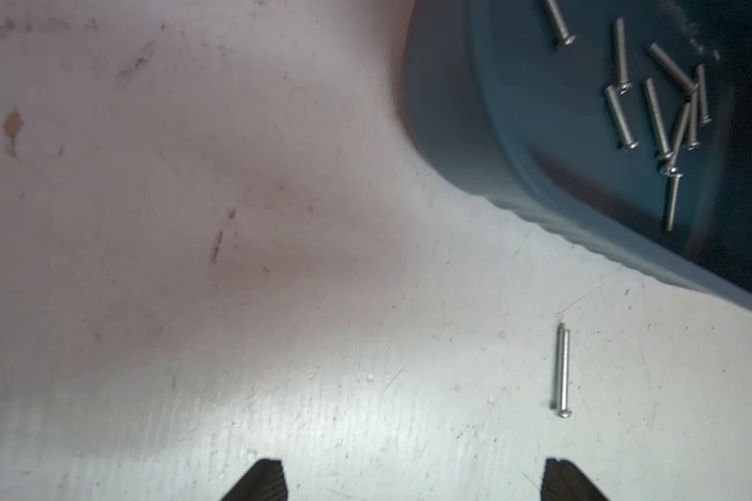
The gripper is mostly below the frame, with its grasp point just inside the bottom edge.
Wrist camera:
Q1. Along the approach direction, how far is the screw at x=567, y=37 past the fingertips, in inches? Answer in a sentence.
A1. Along the tool axis, the screw at x=567, y=37 sits beyond the tool tip by 5.6 inches.

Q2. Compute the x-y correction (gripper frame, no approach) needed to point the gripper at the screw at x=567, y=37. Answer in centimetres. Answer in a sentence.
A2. The alignment correction needed for the screw at x=567, y=37 in the gripper's own frame is 7.2 centimetres right and 9.3 centimetres up.

